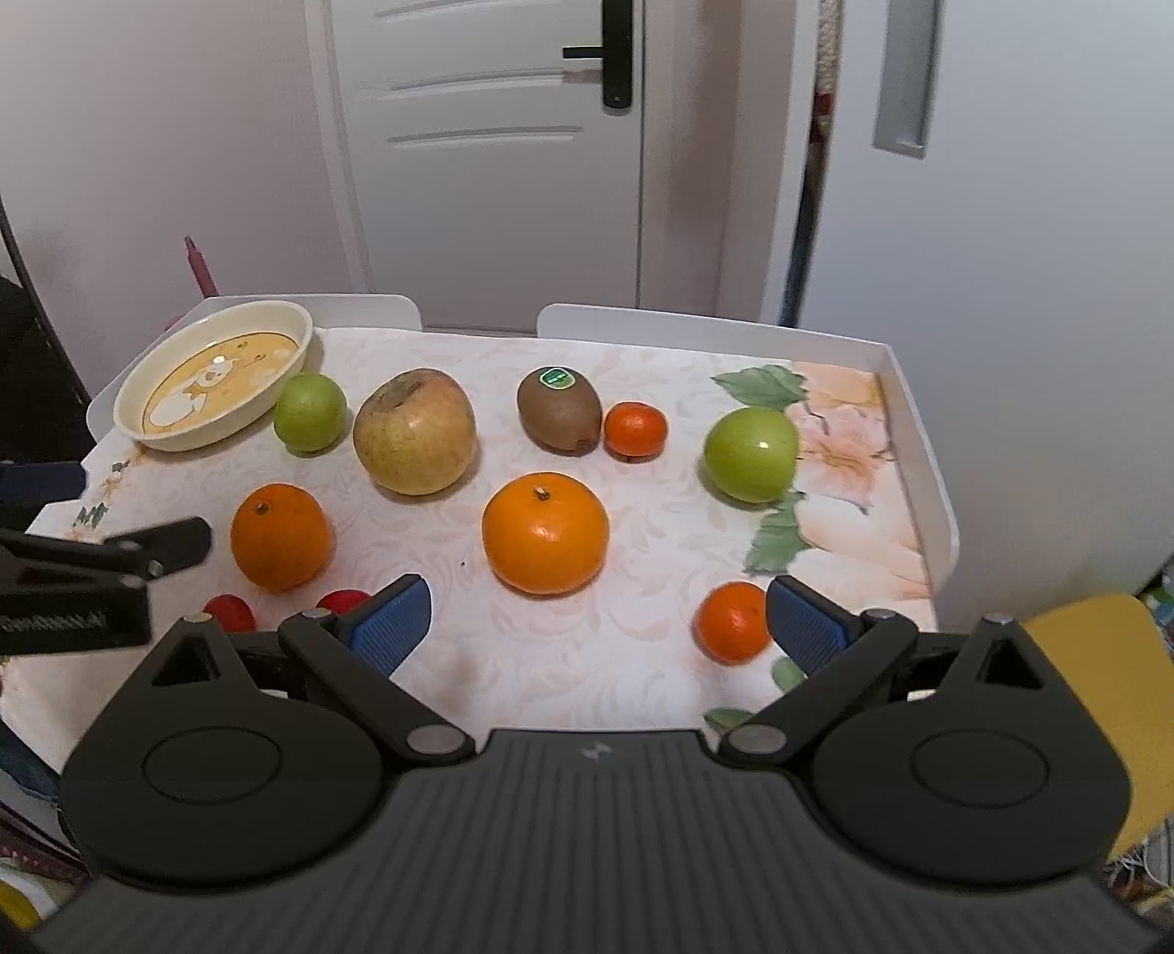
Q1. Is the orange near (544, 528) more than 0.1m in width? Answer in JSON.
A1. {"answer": false}

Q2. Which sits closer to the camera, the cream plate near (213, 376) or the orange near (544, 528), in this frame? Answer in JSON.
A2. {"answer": "orange"}

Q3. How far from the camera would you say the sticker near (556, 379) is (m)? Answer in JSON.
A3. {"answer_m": 0.336}

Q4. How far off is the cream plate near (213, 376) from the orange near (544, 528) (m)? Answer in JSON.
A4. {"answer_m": 0.379}

